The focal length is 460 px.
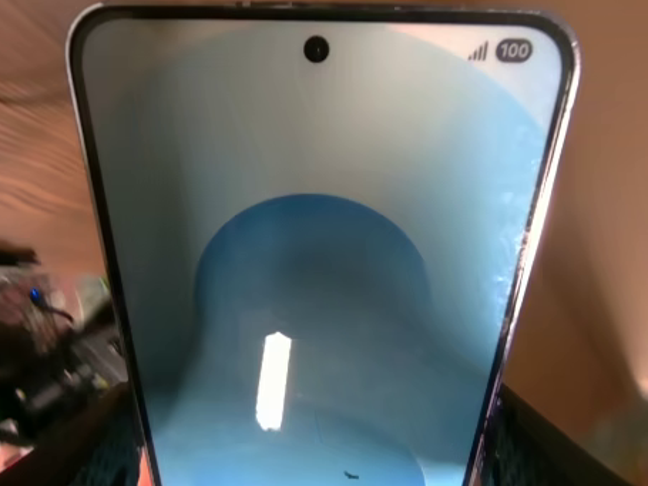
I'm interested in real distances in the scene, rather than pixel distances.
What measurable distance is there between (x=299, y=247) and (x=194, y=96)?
2.9 cm

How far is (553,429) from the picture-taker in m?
0.073

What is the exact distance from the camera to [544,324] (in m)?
0.965

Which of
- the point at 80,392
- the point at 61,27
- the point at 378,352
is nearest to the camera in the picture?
the point at 378,352

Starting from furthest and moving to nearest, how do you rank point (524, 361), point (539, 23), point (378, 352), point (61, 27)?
point (524, 361), point (61, 27), point (378, 352), point (539, 23)

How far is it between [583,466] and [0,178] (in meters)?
0.524

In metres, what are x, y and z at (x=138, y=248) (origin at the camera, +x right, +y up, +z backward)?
(-0.032, -0.001, -0.079)

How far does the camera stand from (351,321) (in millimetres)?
84

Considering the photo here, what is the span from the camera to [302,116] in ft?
0.230

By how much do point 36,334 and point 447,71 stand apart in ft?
1.884

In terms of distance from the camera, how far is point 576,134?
2.064 ft

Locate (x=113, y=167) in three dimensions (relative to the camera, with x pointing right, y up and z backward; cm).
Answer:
(-3.4, 1.2, -7.4)

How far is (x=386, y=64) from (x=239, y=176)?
2.8 cm

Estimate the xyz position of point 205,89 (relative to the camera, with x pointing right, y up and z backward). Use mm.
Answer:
(-18, 23, -69)

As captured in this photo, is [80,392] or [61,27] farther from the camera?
[80,392]

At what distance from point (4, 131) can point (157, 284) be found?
1.314ft

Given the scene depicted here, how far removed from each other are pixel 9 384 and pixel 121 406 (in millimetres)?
487

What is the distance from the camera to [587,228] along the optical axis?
734 millimetres

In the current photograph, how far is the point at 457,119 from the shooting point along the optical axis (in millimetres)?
70

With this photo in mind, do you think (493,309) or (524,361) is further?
(524,361)

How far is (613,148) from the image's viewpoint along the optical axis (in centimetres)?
58.3

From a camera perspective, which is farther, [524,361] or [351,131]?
[524,361]

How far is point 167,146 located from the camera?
72 millimetres
